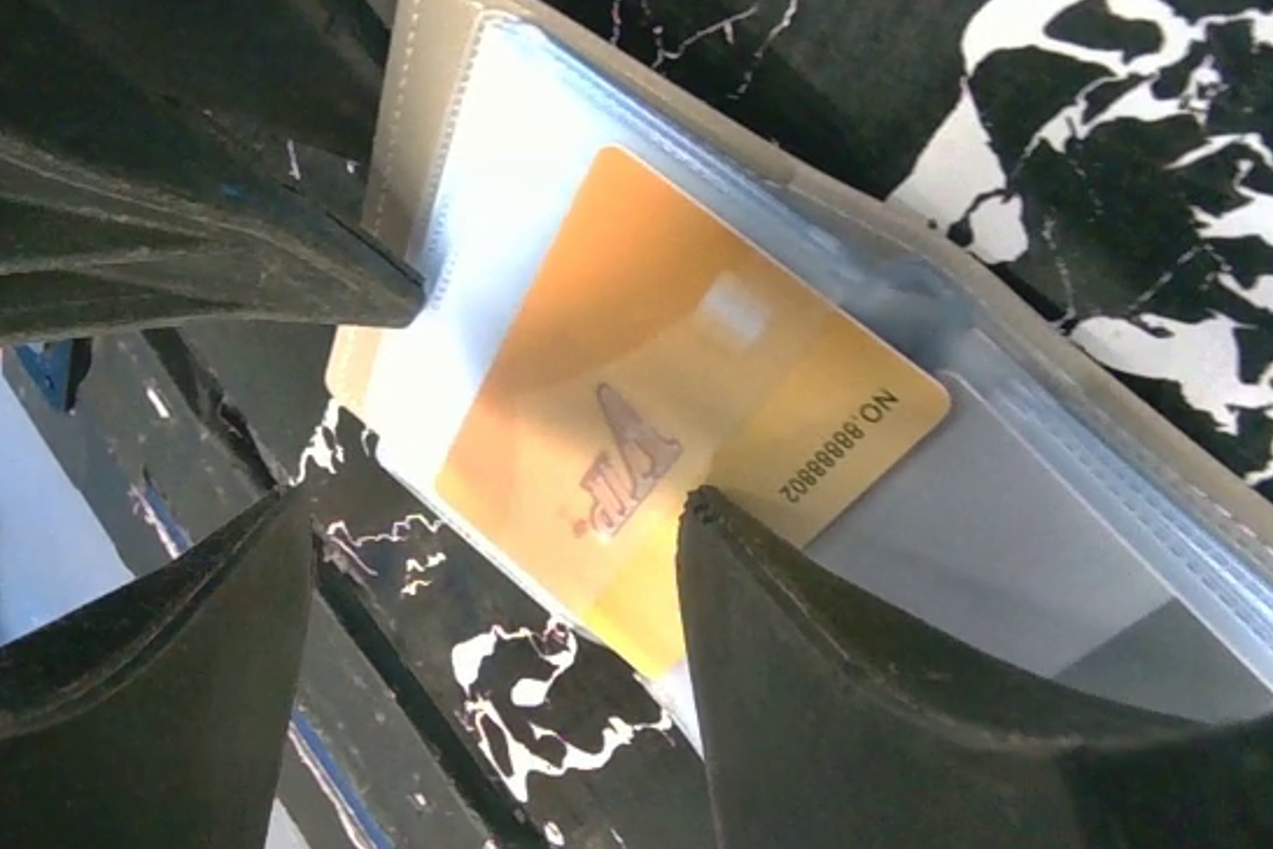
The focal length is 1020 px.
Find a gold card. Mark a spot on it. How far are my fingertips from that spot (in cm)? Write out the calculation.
Where the fingertips would meet: at (492, 501), depth ≈ 14.9 cm
Gold card: at (686, 374), depth ≈ 14.1 cm
Forward = object depth − fingertip depth = 14.1 − 14.9 = -0.8 cm
Right of the fingertips ≈ 2.7 cm
Down from the fingertips ≈ -1.9 cm
Total distance = √(forward² + right² + down²) = √((-0.8)² + 2.7² + (-1.9)²) = 3.4 cm
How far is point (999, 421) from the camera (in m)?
0.118
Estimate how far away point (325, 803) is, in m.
0.344
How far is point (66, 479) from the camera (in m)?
0.425
